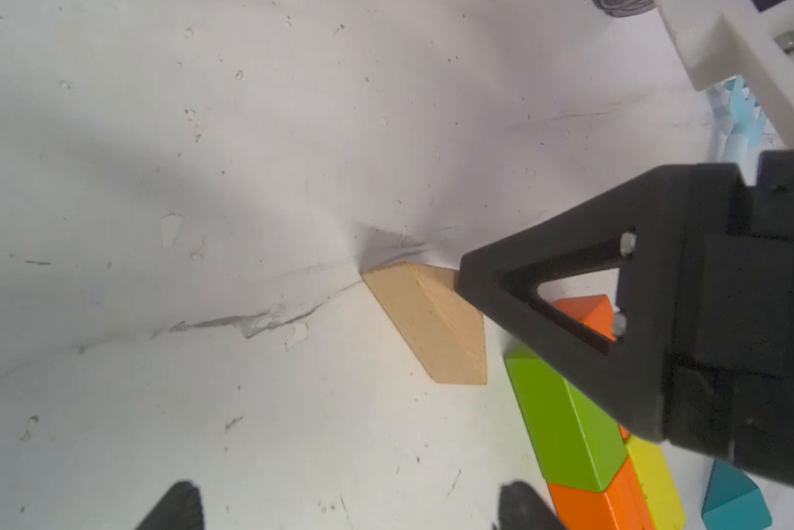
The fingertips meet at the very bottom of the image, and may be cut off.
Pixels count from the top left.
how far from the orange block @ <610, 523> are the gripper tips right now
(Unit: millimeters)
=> 188mm.
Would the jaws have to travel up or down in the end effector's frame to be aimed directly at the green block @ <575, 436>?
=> Down.
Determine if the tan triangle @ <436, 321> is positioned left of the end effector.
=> No.
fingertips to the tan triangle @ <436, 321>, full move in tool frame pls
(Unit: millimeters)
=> 31mm right, then 31mm down, then 96mm forward.
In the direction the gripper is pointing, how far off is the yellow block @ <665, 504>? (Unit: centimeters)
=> 10.5cm.
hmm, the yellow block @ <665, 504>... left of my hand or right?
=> Right.
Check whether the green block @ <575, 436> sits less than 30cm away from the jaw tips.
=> Yes.
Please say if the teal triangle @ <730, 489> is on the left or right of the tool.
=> Right.
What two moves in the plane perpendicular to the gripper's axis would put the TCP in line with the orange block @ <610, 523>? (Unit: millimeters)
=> 114mm right, then 125mm down.
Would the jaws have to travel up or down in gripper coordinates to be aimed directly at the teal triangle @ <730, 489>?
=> Down.
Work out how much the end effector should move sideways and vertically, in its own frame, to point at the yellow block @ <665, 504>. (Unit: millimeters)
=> 156mm right, then 144mm down.
